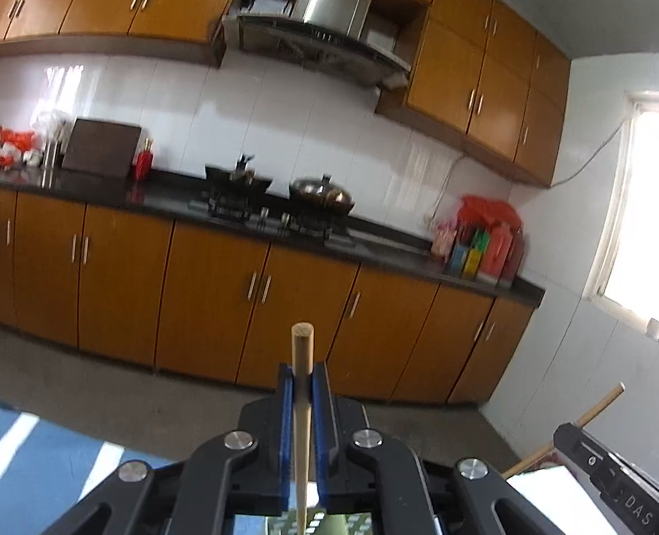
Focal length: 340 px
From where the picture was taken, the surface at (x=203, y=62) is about 1.44 m away.
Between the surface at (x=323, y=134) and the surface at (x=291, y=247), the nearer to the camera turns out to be the surface at (x=291, y=247).
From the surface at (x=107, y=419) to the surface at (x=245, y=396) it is 0.65 m.
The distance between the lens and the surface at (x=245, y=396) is 1.46 m.
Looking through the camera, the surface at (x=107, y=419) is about 1.00 m away.
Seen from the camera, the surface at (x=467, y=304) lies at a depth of 1.61 m.
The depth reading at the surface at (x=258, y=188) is 1.44 m.
